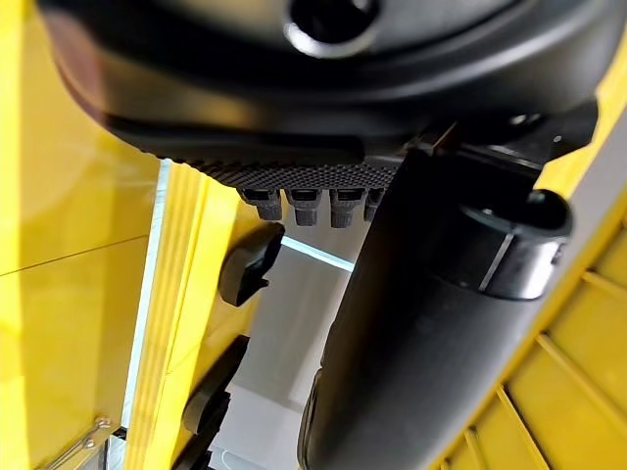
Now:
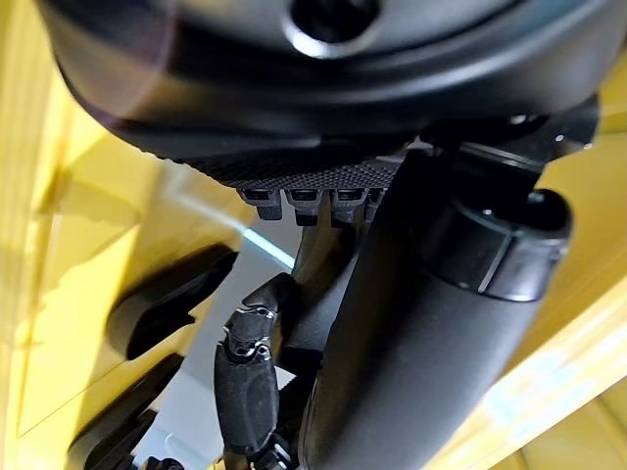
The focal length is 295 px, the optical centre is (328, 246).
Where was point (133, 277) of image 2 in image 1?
[236, 238]
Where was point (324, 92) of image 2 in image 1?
on the gripper
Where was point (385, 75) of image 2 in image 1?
on the gripper
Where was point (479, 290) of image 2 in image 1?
on the gripper
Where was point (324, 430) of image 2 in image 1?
on the gripper
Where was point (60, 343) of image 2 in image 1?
[198, 285]
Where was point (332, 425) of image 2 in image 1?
on the gripper
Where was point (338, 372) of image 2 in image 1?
on the gripper
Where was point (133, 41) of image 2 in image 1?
on the gripper
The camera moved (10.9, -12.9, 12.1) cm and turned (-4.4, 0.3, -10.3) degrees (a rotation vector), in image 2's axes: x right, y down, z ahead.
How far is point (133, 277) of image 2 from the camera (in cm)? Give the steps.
Same point in image 1: (236, 238)
Lens distortion: small
Corrected for the turn = (236, 238) rotated by (4.4, -0.3, 10.3) degrees = (239, 199)
Parallax in x = 239 - 133 = 106 px
Pixels from centre = 239 - 328 = -89 px
Depth = (focal length · move right - pixels from centre · move ahead) / parallax = (295 · 10.9 - (-89) · 12.1) / 106 = (3215.5 - (-1076.9)) / 106 = 4292.4 / 106 = 40.5 cm
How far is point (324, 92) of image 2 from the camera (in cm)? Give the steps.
Same point in image 1: it moves with the camera, so can't triangulate
Depth ≈ 4.5 cm
